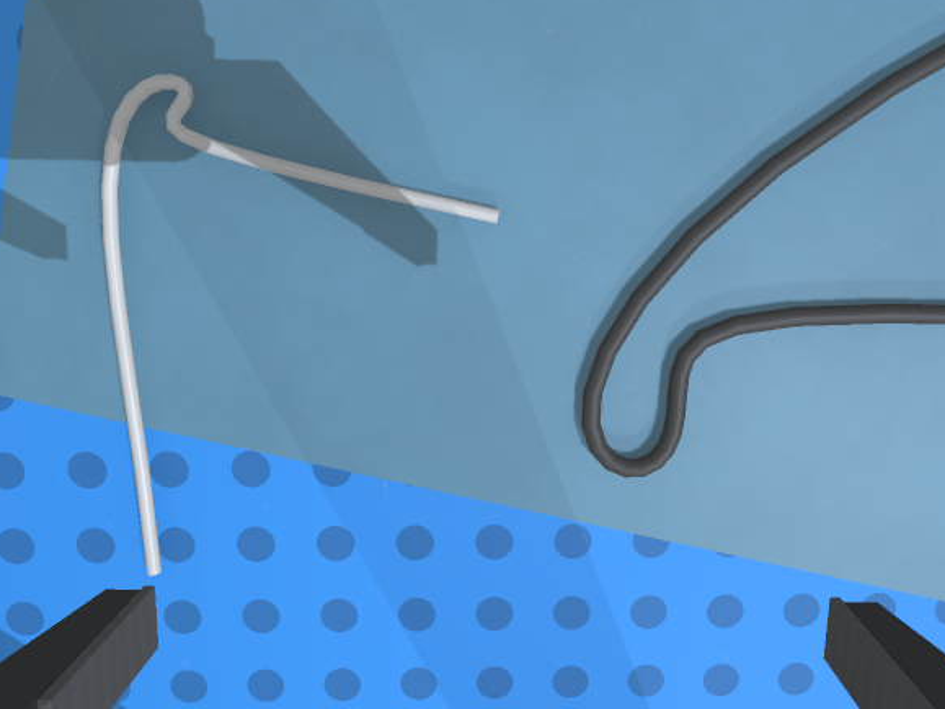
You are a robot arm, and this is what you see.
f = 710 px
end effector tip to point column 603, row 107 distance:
14.6 centimetres
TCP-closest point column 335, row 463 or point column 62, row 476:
point column 335, row 463
